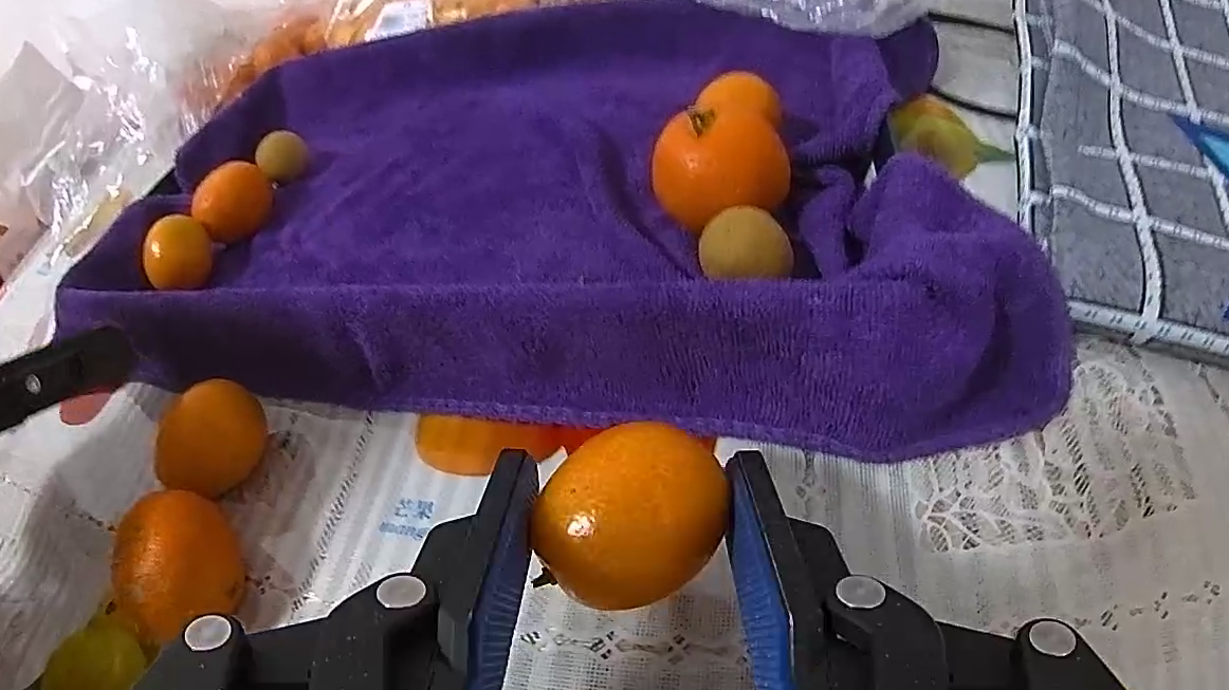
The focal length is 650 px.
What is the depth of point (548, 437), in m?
0.164
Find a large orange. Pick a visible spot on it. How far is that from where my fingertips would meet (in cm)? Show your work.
Where the fingertips would meet: at (635, 481), depth ≈ 12.9 cm
Large orange: at (631, 515), depth ≈ 10.2 cm
Ahead = object depth - fingertip depth = 10.2 - 12.9 = -2.7 cm
Right of the fingertips ≈ -0.1 cm
Down from the fingertips ≈ -0.2 cm
Total distance = sqrt(ahead^2 + right^2 + down^2) = sqrt((-2.7)^2 + (-0.1)^2 + (-0.2)^2) = 2.7 cm
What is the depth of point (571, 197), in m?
0.231
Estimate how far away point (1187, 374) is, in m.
0.131
